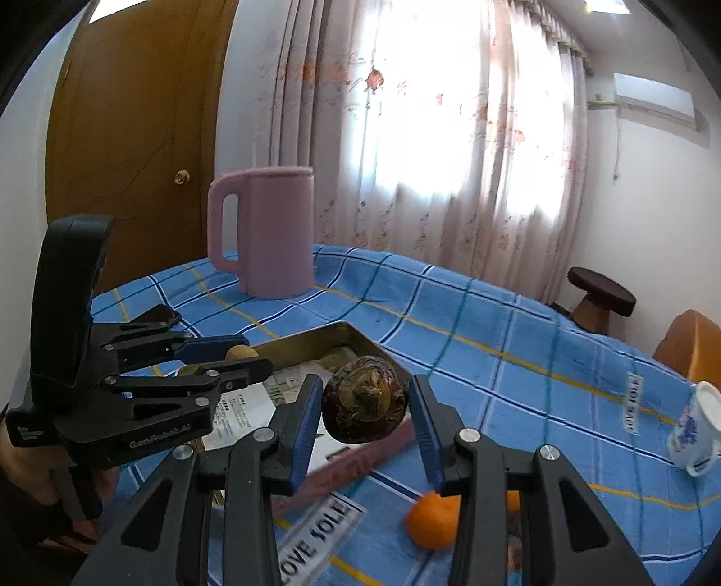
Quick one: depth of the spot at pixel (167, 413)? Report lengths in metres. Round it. 0.09 m
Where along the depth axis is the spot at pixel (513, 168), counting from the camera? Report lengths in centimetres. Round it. 129 cm
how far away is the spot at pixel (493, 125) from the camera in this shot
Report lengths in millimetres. 1071 mm
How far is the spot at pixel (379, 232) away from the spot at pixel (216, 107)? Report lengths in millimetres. 888 mm
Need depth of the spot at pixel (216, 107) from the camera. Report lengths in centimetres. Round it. 72 cm
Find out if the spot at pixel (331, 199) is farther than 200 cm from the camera no
